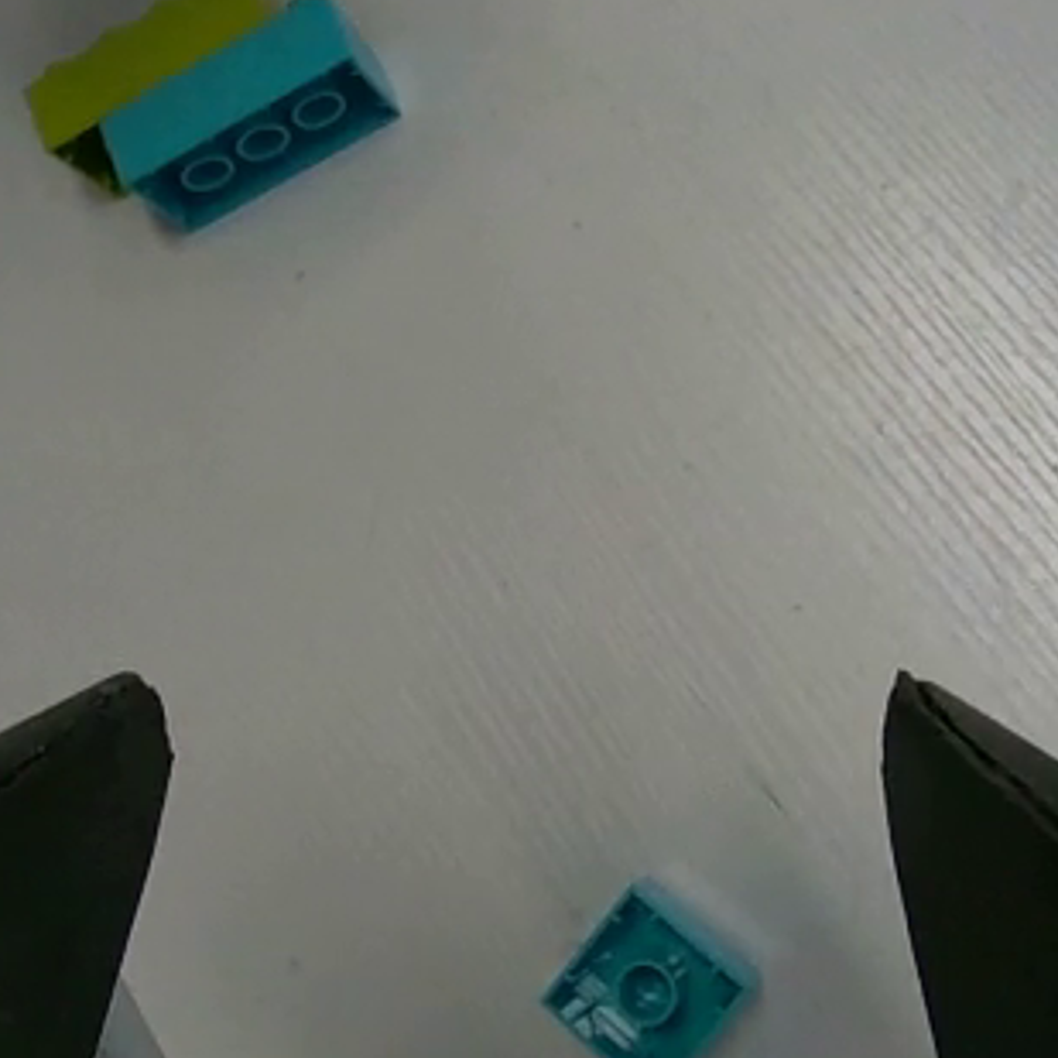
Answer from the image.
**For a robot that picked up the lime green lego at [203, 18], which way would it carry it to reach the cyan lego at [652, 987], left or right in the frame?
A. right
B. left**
A.

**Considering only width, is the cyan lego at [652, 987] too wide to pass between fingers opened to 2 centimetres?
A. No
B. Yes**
B.

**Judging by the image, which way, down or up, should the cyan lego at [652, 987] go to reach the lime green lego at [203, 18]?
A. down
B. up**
B.

